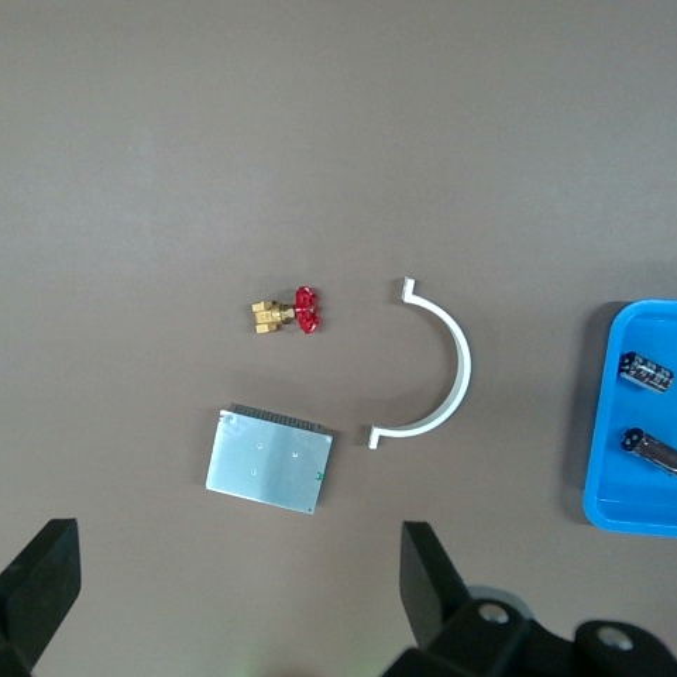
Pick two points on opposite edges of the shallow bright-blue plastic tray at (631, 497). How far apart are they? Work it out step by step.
Actual size ≈ 26.2 cm
Edge pixels: (652, 301), (652, 533)
Size in the image = 533 − 301 = 232 px
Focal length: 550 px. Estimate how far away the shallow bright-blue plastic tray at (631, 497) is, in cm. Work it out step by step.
Depth = focal length × actual size / size in the image = 550 × 26.2 / 232 = 62.1 cm
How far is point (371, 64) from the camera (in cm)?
58.4
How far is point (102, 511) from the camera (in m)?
0.692
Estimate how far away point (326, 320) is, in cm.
63.1
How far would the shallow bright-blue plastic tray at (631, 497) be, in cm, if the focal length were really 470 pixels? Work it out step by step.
Depth = focal length × actual size / size in the image = 470 × 26.2 / 232 = 53.1 cm
